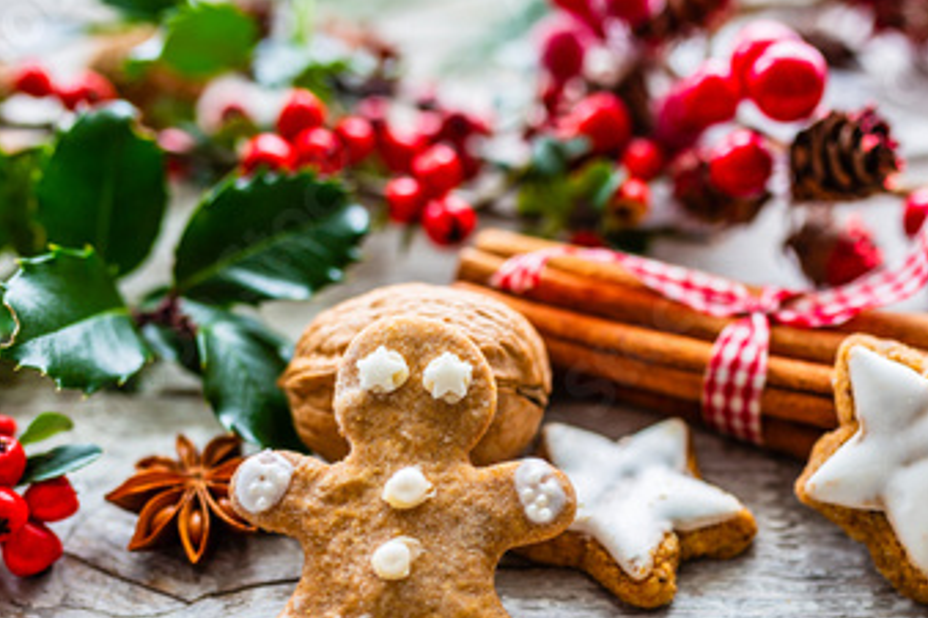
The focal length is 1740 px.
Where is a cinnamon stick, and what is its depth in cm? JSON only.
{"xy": [654, 344], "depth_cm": 34.6}
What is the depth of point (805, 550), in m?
0.33
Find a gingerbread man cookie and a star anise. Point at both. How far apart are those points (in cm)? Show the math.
Gingerbread man cookie: pixel (402, 536), depth ≈ 29.6 cm
Star anise: pixel (185, 495), depth ≈ 32.2 cm
Gap in the image plane ≈ 4.4 cm
Depth gap = 32.2 − 29.6 = 2.6 cm
Distance = √(gap in the image plane² + depth gap²) = √(4.4² + 2.6²) = 5.1 cm
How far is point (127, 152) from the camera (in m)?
0.34
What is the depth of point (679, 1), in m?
0.40
